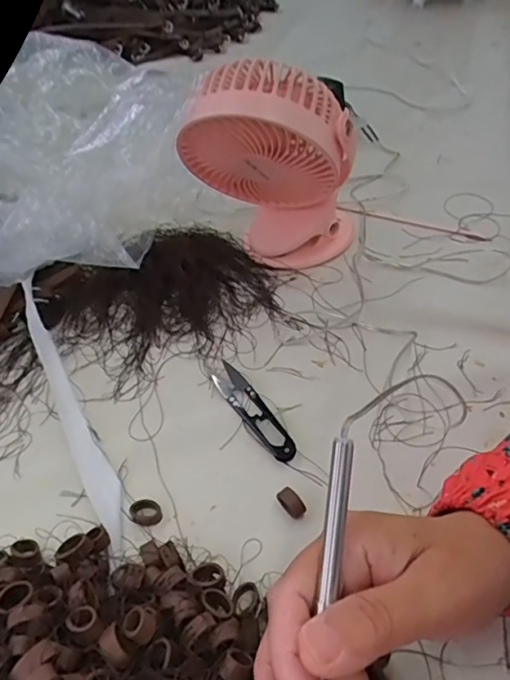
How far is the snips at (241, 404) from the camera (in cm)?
39.5
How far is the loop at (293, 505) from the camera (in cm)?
34.4
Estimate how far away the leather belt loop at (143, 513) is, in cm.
34.8
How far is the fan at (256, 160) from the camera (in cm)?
45.0
